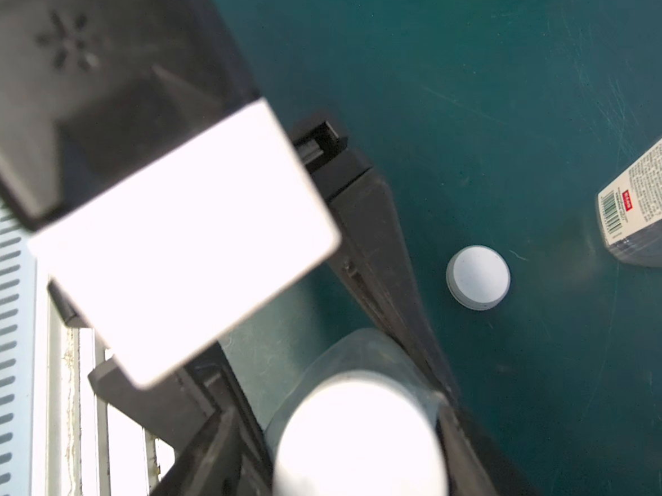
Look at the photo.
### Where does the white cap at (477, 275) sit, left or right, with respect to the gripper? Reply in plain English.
With the gripper as reference, the white cap at (477, 275) sits to the right.

